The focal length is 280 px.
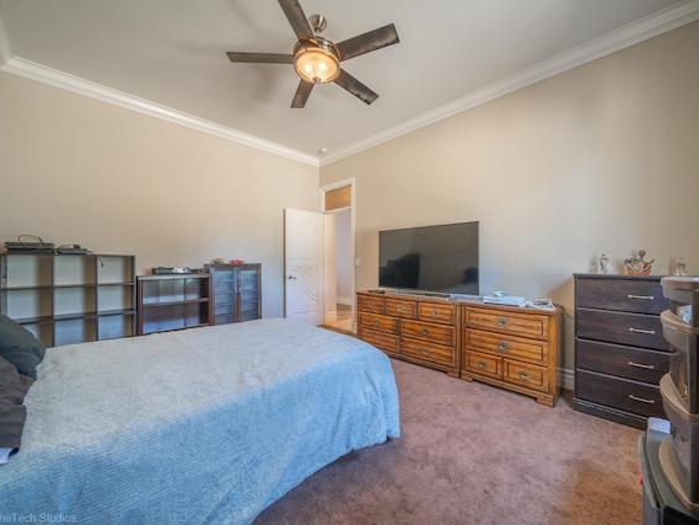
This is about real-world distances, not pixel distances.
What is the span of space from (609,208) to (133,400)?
3351 millimetres

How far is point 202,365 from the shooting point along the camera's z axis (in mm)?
1463

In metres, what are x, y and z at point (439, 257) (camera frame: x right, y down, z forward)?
(1.00, -0.05, 3.06)

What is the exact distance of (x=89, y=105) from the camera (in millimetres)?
3049

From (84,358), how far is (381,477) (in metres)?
1.75

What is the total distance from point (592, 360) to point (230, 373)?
2485 millimetres

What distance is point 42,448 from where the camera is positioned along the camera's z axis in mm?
817

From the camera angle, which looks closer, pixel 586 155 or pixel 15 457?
pixel 15 457

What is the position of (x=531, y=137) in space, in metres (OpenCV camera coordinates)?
(1.78, -1.22, 2.66)

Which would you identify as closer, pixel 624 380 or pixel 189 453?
pixel 189 453

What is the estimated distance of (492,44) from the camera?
7.62 ft

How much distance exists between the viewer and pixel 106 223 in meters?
3.16

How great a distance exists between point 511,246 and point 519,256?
121 millimetres

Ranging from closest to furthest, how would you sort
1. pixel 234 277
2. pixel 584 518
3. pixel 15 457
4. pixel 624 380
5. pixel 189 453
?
pixel 15 457 < pixel 189 453 < pixel 584 518 < pixel 624 380 < pixel 234 277

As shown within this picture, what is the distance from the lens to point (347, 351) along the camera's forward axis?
1629 mm

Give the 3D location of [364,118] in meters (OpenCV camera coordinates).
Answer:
(0.20, -1.85, 3.58)

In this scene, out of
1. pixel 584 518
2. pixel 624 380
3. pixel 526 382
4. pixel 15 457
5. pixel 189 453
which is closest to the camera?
pixel 15 457

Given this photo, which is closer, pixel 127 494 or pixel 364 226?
pixel 127 494

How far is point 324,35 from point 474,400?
328cm

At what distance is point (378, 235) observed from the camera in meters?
3.79

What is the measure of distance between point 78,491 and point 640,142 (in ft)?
12.1

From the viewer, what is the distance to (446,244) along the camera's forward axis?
3.01 m

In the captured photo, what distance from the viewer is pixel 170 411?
1027mm
